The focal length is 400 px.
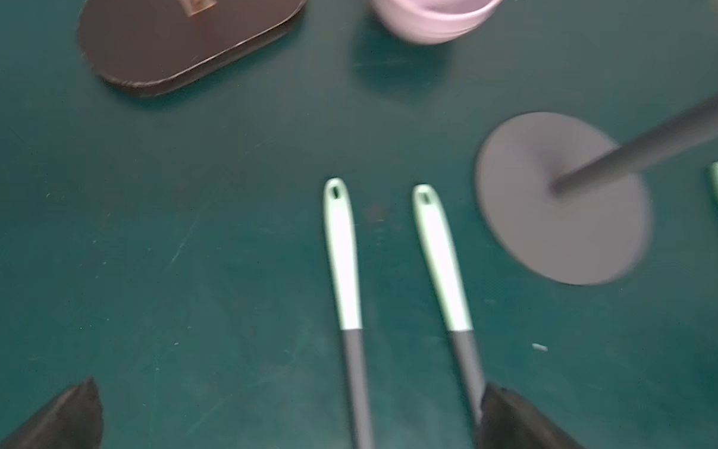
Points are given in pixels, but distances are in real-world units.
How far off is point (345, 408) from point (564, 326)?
172 mm

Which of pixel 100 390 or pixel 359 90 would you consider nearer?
pixel 100 390

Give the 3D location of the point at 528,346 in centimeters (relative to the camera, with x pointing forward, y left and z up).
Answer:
(32.4, -11.7, -8.0)

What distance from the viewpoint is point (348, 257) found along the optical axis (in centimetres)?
30.6

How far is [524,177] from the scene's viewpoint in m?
0.358

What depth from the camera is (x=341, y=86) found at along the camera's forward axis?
0.350m

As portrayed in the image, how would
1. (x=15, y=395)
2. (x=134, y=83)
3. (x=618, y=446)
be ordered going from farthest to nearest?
1. (x=618, y=446)
2. (x=134, y=83)
3. (x=15, y=395)

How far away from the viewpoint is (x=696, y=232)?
37.6 cm

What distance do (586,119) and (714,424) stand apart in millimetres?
225

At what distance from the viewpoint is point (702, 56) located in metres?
0.430

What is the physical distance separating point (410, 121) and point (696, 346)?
0.844 ft

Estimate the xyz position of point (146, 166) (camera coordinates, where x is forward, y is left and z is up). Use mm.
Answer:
(298, 173, 44)

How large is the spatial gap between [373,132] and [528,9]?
207 mm

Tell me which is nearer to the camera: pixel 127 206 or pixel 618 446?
pixel 127 206

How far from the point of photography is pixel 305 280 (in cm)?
30.3

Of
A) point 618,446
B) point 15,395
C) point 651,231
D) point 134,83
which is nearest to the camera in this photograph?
point 15,395

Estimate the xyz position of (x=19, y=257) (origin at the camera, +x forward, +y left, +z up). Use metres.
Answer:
(0.263, 0.254, -0.024)

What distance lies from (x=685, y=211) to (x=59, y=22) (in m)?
0.563

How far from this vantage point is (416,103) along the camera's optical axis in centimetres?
36.0

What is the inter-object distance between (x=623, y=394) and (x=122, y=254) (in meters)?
0.371

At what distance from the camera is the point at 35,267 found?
26.4 cm

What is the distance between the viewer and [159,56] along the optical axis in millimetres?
304

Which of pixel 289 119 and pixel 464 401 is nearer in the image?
pixel 464 401
